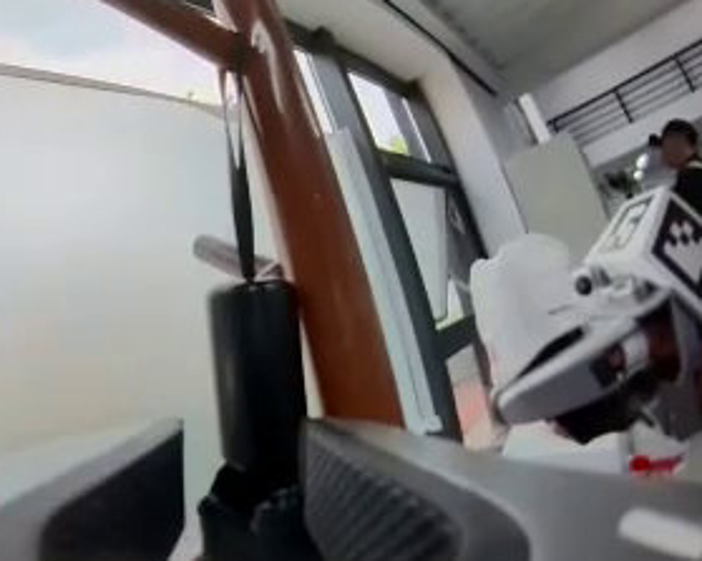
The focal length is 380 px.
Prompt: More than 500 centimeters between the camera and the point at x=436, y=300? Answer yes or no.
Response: No.

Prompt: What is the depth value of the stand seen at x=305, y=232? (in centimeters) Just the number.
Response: 14.2

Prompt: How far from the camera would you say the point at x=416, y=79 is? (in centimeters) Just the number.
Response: 226.8

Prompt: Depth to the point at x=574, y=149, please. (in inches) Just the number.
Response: 74.1

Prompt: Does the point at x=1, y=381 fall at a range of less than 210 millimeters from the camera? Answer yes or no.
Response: No.

